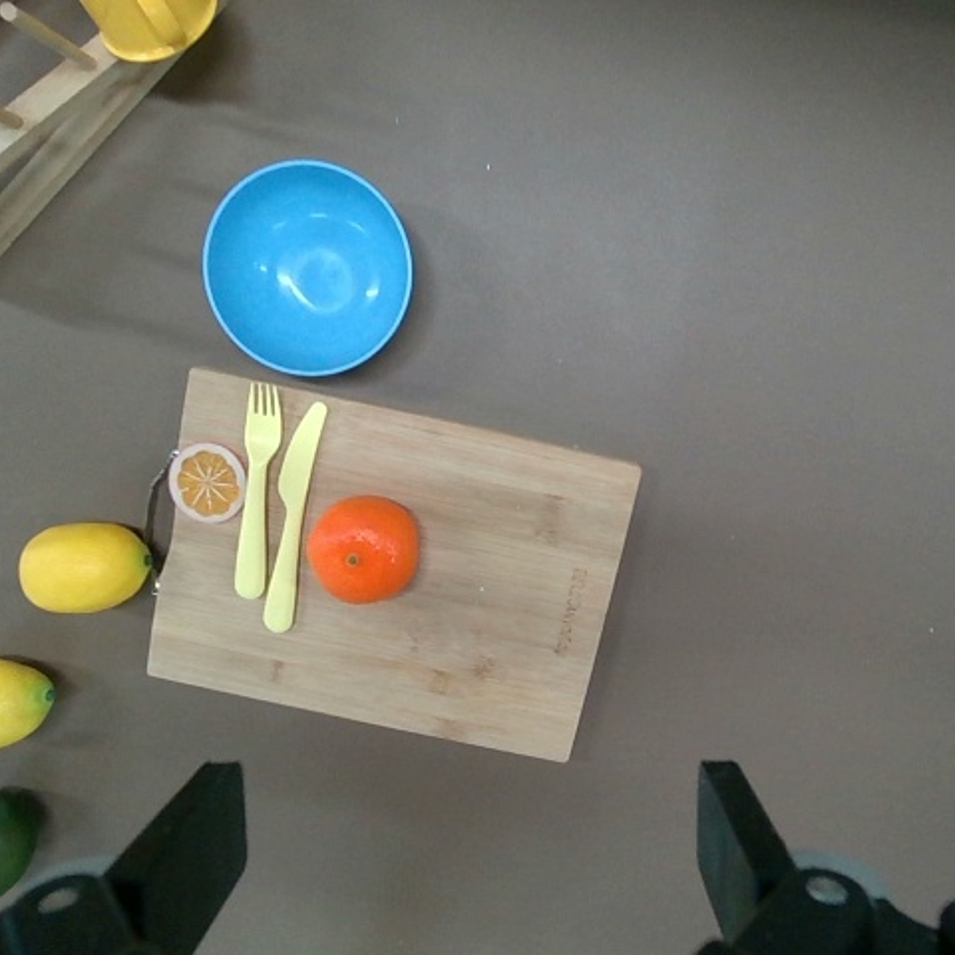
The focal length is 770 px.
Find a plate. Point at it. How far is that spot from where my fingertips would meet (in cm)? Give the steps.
Where the fingertips would meet: at (473, 777), depth ≈ 16.4 cm
Plate: at (305, 259), depth ≈ 53.1 cm
Ahead = object depth - fingertip depth = 53.1 - 16.4 = 36.7 cm
Right of the fingertips ≈ -13.9 cm
Down from the fingertips ≈ -21.9 cm
Distance = sqrt(ahead^2 + right^2 + down^2) = sqrt(36.7^2 + (-13.9)^2 + (-21.9)^2) = 44.9 cm
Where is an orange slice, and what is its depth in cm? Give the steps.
Pixel: (207, 476)
Edge pixels: (202, 522), (210, 442)
Size in the image = sqrt((210 - 202)^2 + (522 - 442)^2) = 80 px
Real size ≈ 5.9 cm
Depth = focal length * real size / size in the image = 770 * 5.9 / 80 = 56.8 cm
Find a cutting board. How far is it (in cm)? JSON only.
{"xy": [478, 657], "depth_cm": 58.6}
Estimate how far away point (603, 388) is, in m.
0.56
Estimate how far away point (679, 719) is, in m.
0.60
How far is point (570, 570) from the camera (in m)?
0.57
